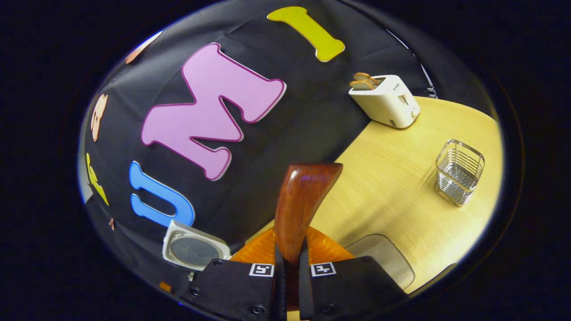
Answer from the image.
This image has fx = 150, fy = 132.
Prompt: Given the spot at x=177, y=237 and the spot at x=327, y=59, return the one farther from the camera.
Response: For the spot at x=177, y=237 versus the spot at x=327, y=59, the deeper object is the spot at x=327, y=59.

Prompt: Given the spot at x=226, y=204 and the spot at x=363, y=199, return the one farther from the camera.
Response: For the spot at x=226, y=204 versus the spot at x=363, y=199, the deeper object is the spot at x=226, y=204.

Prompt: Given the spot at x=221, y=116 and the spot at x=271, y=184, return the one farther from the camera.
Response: For the spot at x=221, y=116 versus the spot at x=271, y=184, the deeper object is the spot at x=271, y=184.

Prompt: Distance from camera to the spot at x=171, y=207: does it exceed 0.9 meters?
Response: No.

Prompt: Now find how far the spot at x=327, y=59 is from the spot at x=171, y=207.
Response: The direct distance between the spot at x=171, y=207 and the spot at x=327, y=59 works out to 0.814 meters.

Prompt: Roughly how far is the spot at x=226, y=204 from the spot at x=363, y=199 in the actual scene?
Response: The estimated distance from the spot at x=363, y=199 to the spot at x=226, y=204 is 0.457 meters.

